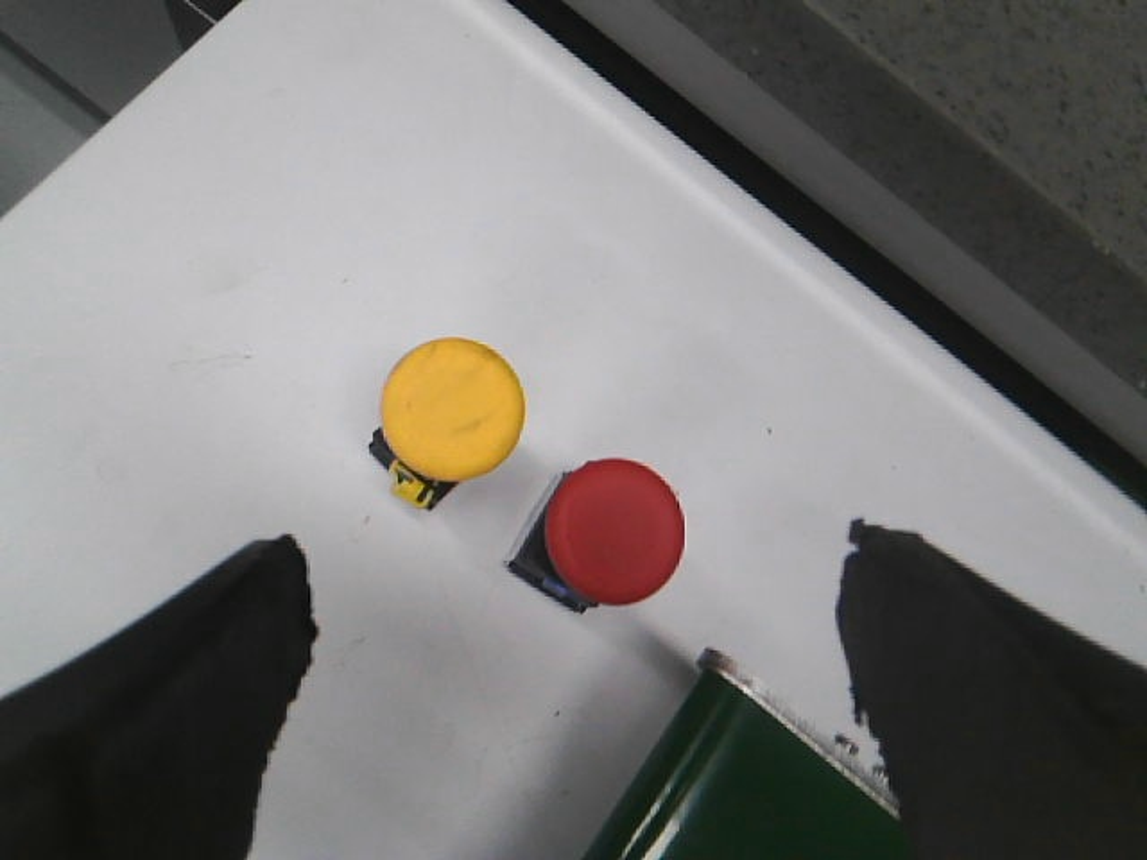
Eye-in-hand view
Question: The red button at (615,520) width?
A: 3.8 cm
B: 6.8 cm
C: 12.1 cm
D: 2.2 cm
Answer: A

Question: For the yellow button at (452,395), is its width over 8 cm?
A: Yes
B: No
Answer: B

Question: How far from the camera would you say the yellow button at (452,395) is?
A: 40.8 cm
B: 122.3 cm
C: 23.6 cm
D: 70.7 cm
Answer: C

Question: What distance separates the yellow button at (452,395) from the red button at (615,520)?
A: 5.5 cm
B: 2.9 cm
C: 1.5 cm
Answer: A

